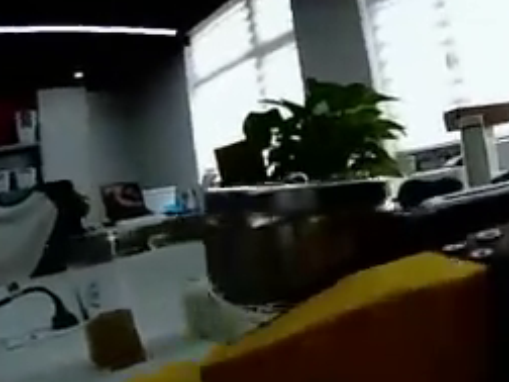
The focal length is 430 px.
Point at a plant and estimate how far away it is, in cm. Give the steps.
Position in the image: (334, 134)
Opposite edges: (245, 132), (400, 126)
Apparent size = sqrt((400 - 245)**2 + (132 - 126)**2) = 155 px
Actual size ~ 37.7 cm
Depth = focal length * actual size / apparent size = 430 * 37.7 / 155 = 104.6 cm
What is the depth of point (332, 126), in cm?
95.4
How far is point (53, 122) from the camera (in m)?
4.455
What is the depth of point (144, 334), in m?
0.412
